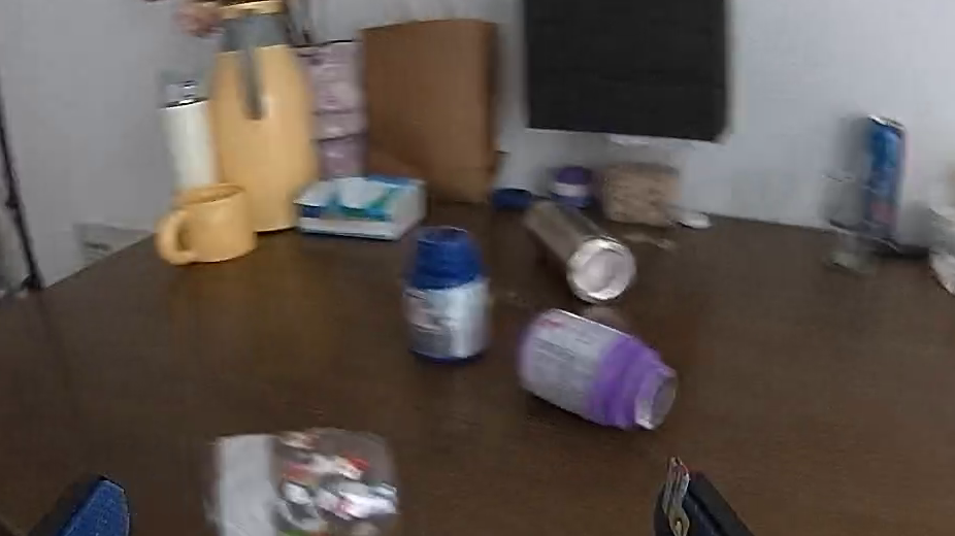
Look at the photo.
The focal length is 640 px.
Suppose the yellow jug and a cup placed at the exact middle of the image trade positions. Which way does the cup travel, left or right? left
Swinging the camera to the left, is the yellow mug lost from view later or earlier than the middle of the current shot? later
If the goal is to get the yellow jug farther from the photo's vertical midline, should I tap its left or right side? right
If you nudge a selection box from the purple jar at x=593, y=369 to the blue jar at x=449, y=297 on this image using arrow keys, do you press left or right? left
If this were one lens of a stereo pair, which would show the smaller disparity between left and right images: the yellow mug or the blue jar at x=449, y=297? the yellow mug
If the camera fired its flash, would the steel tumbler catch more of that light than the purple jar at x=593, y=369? no
